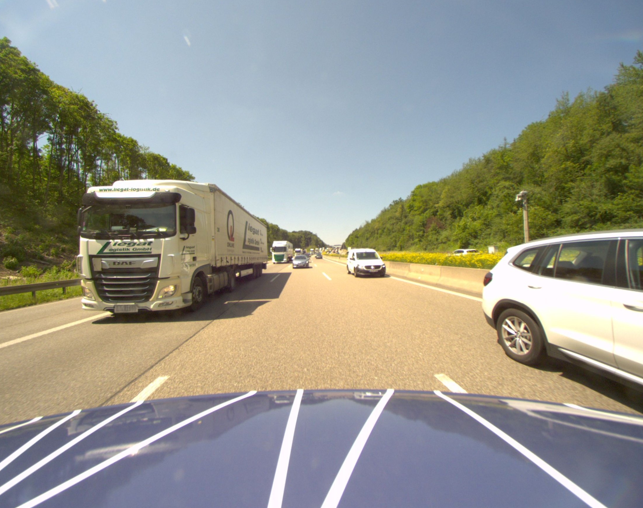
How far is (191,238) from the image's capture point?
638 cm

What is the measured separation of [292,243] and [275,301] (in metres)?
47.9

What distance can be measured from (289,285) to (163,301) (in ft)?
24.5

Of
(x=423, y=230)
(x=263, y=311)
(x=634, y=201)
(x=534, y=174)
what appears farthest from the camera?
(x=423, y=230)

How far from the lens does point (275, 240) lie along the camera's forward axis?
155ft

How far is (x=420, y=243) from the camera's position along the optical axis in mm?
76332

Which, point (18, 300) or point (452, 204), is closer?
point (18, 300)

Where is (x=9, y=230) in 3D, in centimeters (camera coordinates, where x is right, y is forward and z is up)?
(-2896, 2236, 217)

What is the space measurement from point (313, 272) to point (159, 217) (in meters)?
16.2

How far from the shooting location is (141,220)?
7759 millimetres

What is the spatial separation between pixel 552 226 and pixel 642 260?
4488 centimetres

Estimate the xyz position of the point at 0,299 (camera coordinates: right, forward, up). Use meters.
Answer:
(-10.87, 8.11, -1.54)

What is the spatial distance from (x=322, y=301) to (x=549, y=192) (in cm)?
4969

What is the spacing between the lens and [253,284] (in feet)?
49.1

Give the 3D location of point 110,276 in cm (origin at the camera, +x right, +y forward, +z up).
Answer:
(-504, 592, -55)

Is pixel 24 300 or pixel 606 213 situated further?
pixel 606 213

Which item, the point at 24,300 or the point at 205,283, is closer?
the point at 205,283

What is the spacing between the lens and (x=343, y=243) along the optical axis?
4619 cm

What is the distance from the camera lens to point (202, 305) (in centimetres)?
802

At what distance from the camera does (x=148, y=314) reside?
6.00m

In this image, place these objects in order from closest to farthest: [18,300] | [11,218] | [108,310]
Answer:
[108,310], [18,300], [11,218]

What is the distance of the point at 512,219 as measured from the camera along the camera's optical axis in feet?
140

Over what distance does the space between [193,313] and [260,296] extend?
12.1 feet
